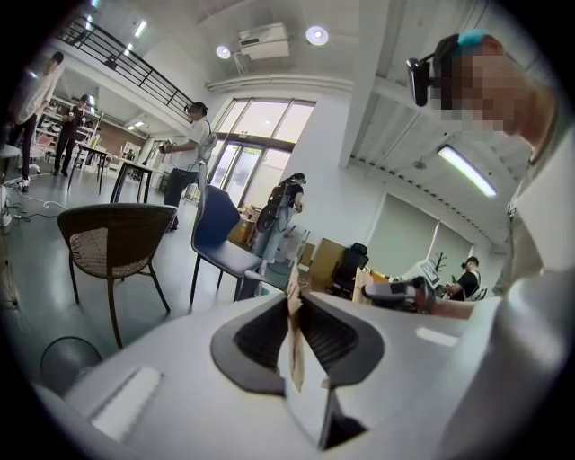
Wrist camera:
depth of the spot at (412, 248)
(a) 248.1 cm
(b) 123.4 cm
(a) 248.1 cm

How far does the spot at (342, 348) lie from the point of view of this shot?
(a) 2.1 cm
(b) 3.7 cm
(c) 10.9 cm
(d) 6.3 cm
(d) 6.3 cm

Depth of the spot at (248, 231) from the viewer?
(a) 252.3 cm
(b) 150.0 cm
(a) 252.3 cm

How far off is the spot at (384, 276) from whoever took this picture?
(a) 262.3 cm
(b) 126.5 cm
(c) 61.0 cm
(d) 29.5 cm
(a) 262.3 cm

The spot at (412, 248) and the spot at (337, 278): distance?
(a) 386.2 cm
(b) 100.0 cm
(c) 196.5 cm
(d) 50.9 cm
(c) 196.5 cm

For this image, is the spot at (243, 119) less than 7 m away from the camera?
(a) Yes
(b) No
(a) Yes

